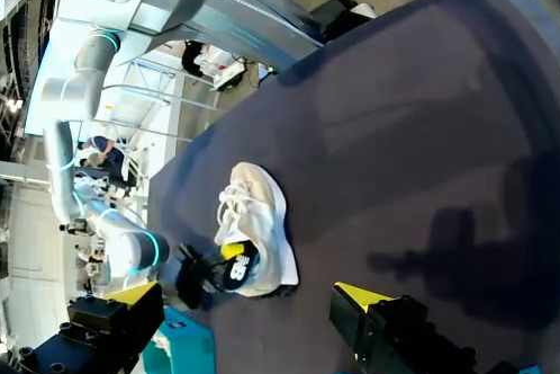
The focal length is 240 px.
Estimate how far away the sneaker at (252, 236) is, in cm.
47.5
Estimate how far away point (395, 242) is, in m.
0.294
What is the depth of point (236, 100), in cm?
208.4
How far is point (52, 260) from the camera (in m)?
5.118
